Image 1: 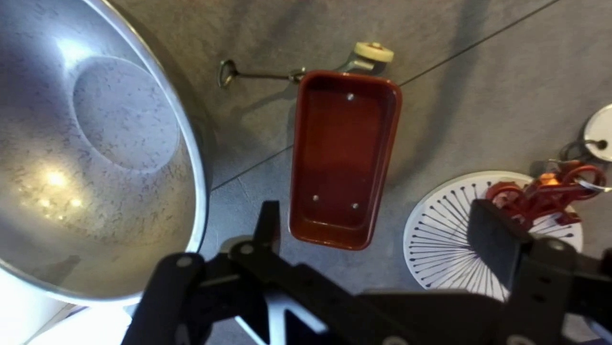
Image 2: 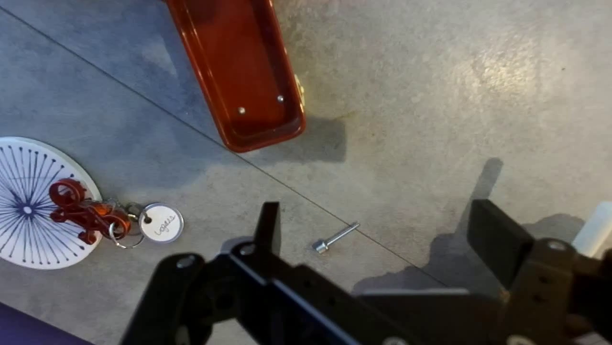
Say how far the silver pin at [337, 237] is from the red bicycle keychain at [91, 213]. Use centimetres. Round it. Roughly 18 centimetres.
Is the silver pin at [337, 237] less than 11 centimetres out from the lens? Nope.
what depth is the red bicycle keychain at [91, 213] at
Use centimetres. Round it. Roughly 25 centimetres.
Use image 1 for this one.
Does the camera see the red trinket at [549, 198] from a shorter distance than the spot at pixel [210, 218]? Yep.
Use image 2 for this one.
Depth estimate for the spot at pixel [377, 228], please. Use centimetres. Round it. Roughly 27 centimetres.
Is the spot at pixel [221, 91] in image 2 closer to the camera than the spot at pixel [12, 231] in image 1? Yep.
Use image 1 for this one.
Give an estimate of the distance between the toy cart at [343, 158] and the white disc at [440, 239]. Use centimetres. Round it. Roughly 9 centimetres.
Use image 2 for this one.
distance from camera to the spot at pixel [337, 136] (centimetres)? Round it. Roughly 24 centimetres.
